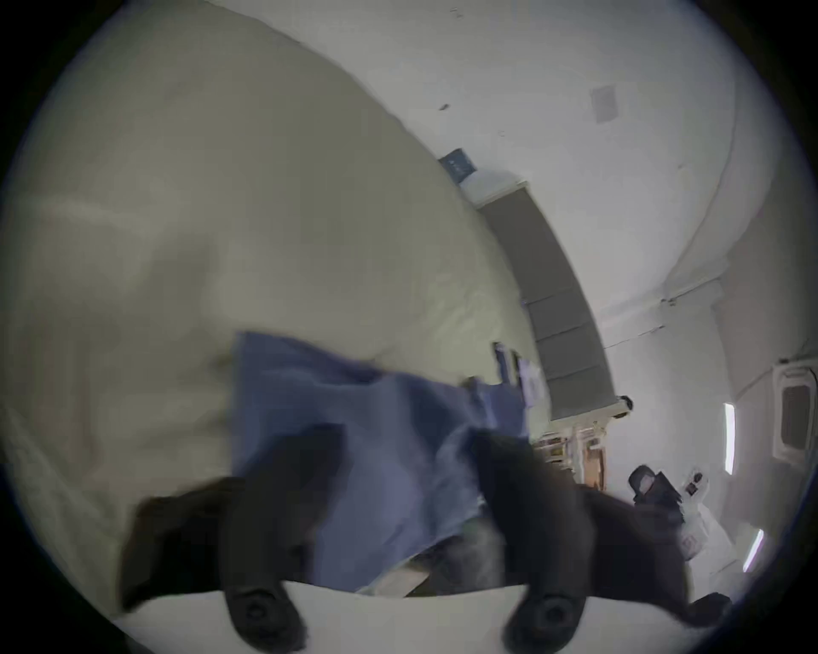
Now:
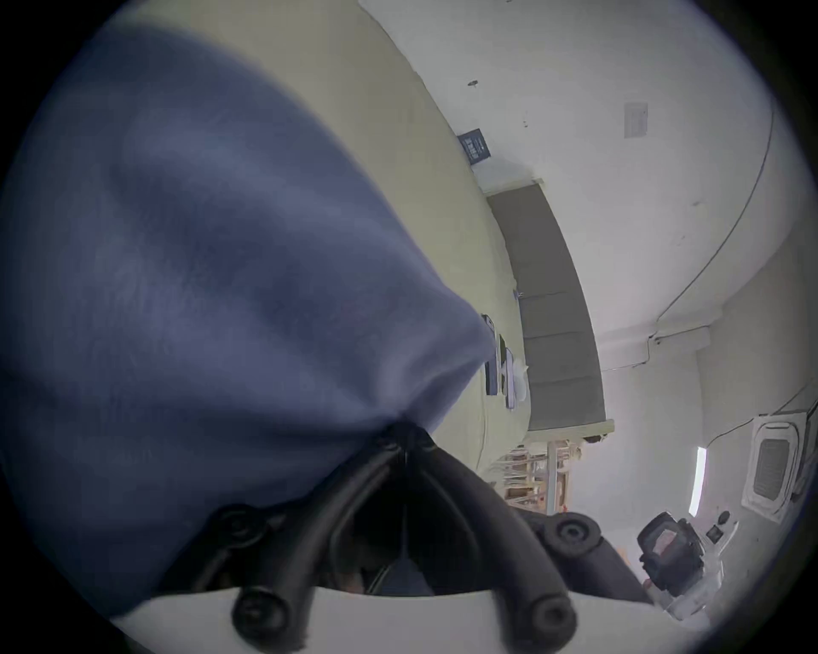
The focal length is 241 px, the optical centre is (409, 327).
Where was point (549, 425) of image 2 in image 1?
[568, 413]
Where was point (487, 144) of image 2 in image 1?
[471, 160]
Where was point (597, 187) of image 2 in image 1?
[582, 175]
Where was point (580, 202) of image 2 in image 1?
[568, 192]
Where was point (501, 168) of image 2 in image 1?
[488, 178]
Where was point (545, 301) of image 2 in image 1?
[549, 303]
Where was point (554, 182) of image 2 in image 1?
[538, 182]
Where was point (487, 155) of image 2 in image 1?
[472, 169]
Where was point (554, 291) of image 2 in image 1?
[555, 292]
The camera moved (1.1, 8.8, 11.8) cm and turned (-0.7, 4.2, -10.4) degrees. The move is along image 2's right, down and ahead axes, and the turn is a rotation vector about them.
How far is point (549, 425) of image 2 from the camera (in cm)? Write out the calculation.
Match in image 1: (568, 413)
Lens distortion: too large to triangulate
Depth by eye ≈ 67.3 cm
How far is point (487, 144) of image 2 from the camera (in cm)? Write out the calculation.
Match in image 1: (471, 160)
Lens distortion: too large to triangulate
Depth by eye ≈ 88.5 cm
